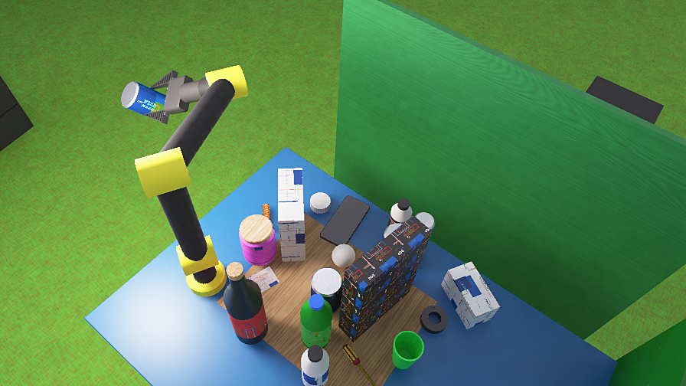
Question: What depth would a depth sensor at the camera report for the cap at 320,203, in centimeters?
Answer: 131.1

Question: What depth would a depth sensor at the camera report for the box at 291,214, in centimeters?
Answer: 108.1

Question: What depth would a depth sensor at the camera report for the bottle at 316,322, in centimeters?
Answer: 97.2

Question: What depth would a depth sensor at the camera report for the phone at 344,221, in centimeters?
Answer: 129.5

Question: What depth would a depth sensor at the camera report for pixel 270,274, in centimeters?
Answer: 119.9

